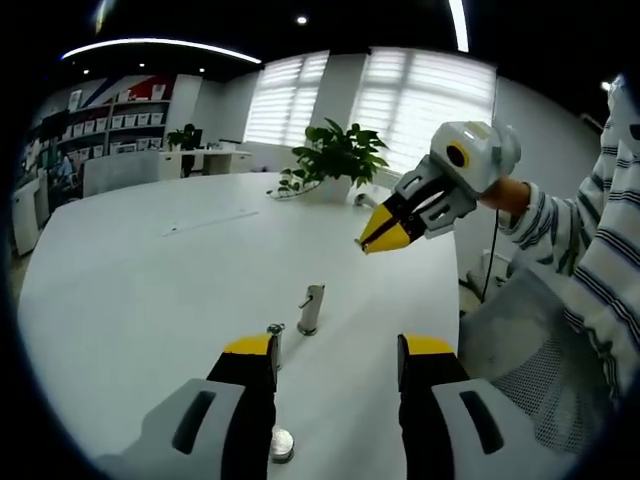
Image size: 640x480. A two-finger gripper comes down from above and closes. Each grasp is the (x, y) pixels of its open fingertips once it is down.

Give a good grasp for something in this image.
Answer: [[296, 302], [318, 321]]

